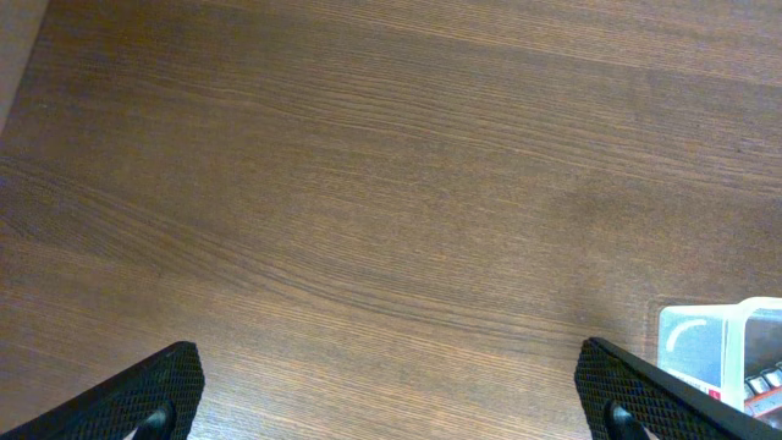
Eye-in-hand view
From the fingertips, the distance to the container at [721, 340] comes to 357 mm.
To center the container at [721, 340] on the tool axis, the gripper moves 270 mm to the right and 156 mm down.
